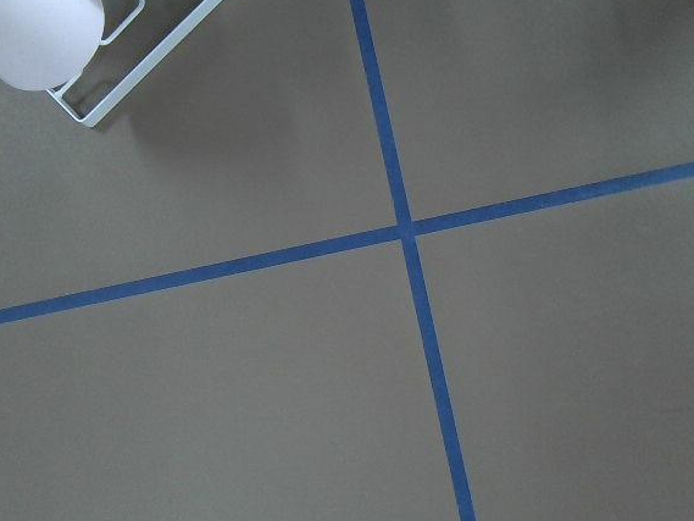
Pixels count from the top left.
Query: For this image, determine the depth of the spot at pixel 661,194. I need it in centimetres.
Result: around 37.5 centimetres
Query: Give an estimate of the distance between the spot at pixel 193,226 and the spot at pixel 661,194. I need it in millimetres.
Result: around 317 millimetres
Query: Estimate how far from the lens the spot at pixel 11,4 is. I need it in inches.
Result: around 10.8 inches
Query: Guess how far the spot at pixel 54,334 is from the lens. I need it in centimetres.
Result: around 40.0 centimetres
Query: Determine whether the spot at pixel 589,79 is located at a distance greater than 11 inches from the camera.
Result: yep
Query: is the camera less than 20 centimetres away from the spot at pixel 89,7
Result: nope
